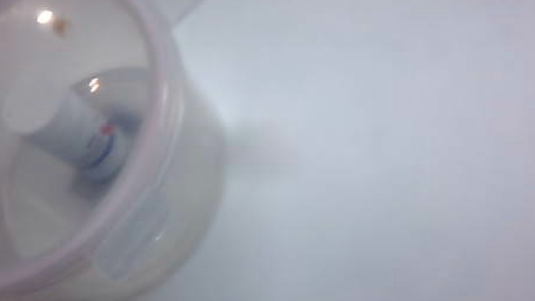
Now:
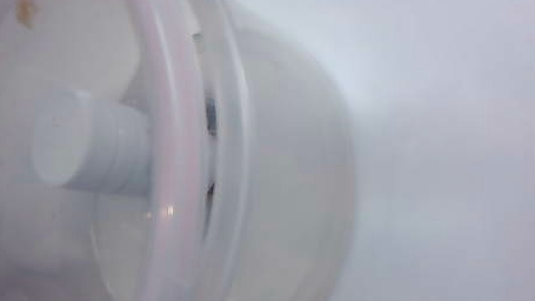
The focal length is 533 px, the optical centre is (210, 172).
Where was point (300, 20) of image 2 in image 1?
[204, 68]
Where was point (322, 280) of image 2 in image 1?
[195, 233]
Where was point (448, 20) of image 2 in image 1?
[292, 84]
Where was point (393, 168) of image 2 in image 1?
[250, 164]
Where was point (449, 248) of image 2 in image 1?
[277, 212]
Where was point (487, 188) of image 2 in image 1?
[301, 179]
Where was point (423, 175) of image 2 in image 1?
[268, 170]
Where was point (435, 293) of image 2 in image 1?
[265, 239]
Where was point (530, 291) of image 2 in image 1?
[317, 236]
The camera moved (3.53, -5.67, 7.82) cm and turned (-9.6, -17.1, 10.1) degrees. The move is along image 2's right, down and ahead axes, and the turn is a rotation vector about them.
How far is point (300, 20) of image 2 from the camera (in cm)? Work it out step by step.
In image 1: (204, 68)
Lens distortion: small
Corrected for the turn = (204, 68) rotated by (9.6, 17.1, -10.1) degrees = (342, -47)
Disparity in y = -47 - 20 = -67 px
Pixels from centre = -47 - 172 = -219 px
Depth = (focal length · move down - pixels from centre · move ahead) / disparity = (533 · (-5.67) - (-219) · 7.82) / (-67) = (-3022.11 - (-1712.58)) / (-67) = -1309.53 / (-67) = 19.5 cm
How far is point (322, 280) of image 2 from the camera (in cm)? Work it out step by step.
In image 1: (195, 233)
Lens distortion: small
Corrected for the turn = (195, 233) rotated by (9.6, 17.1, -10.1) degrees = (360, 131)
Disparity in y = 131 - 280 = -149 px
Pixels from centre = 131 - 172 = -41 px
Depth = (focal length · move down - pixels from centre · move ahead) / disparity = (533 · (-5.67) - (-41) · 7.82) / (-149) = (-3022.11 - (-320.62)) / (-149) = -2701.49 / (-149) = 18.1 cm
